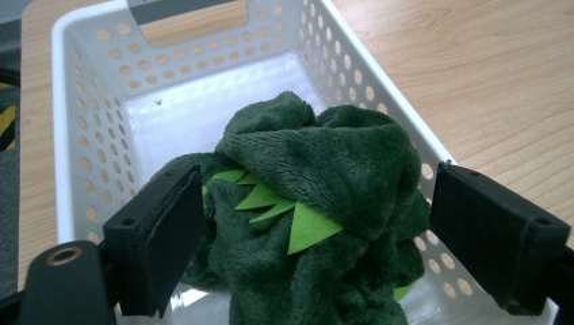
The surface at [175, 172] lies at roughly 89 millimeters from the camera.
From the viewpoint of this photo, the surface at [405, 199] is 115 millimeters away.
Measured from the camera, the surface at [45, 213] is 202 millimeters away.
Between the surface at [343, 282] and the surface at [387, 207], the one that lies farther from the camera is the surface at [343, 282].
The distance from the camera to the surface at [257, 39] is 246 millimeters.
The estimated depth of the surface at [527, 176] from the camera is 216 millimeters.
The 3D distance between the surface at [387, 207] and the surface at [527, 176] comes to 184 millimeters.
